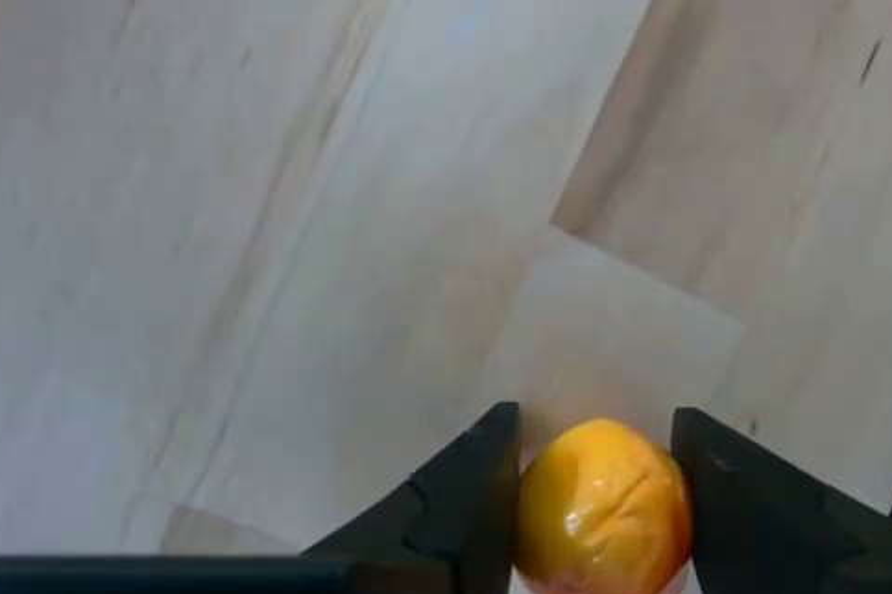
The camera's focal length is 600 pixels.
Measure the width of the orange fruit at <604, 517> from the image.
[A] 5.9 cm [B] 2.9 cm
B
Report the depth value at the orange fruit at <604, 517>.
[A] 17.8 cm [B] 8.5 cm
B
